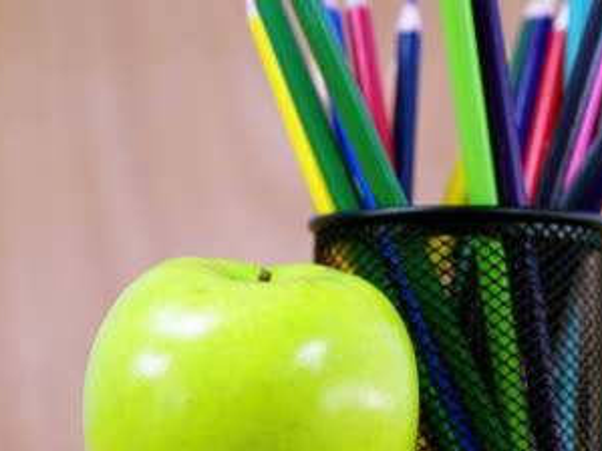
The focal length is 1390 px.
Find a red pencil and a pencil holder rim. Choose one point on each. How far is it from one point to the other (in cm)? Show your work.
Red pencil: at (546, 105), depth ≈ 43.7 cm
Pencil holder rim: at (464, 216), depth ≈ 39.7 cm
Gap across the image ≈ 4.6 cm
Depth gap = 43.7 - 39.7 = 4.0 cm
Total distance = sqrt(gap across the image^2 + depth gap^2) = sqrt(4.6^2 + 4.0^2) = 6.1 cm
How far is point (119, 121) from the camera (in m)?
0.540
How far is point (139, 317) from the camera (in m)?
0.363
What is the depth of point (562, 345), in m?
0.412
